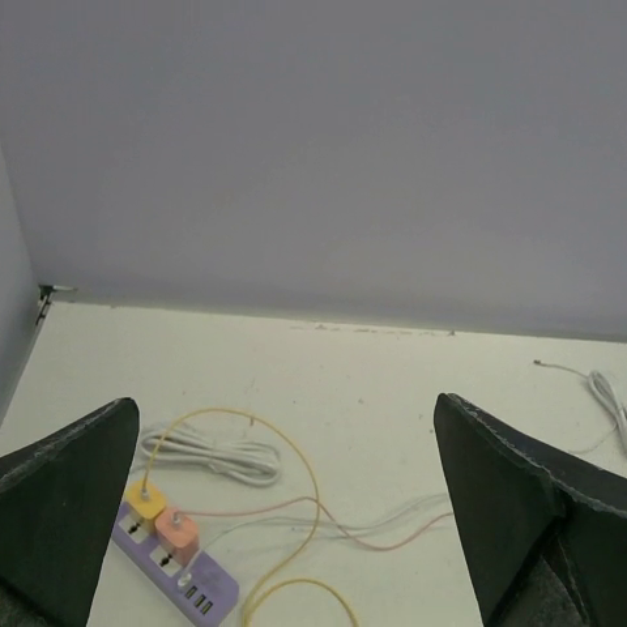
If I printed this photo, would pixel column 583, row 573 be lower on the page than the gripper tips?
yes

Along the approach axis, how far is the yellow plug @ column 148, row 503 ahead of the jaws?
roughly 12.1 cm

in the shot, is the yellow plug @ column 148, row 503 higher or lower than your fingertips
lower

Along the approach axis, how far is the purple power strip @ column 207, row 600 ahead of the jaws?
roughly 4.4 cm

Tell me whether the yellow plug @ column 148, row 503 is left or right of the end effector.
left

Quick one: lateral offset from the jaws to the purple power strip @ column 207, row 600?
left 9.8 cm

